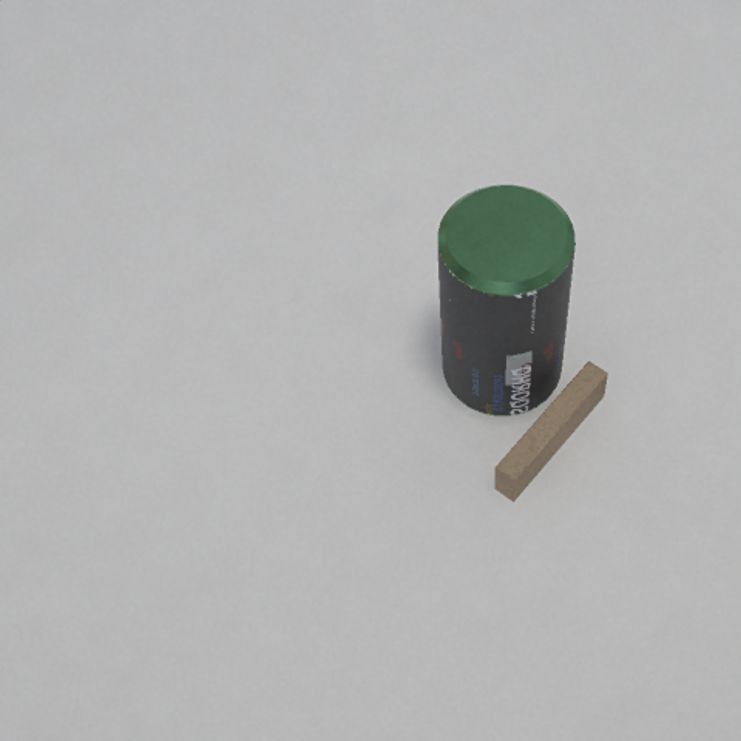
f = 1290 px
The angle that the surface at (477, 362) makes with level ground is 90 degrees.
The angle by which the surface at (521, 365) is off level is 90 degrees.
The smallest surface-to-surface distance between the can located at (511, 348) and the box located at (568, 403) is 0.010 m.
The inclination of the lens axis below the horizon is 58 degrees.
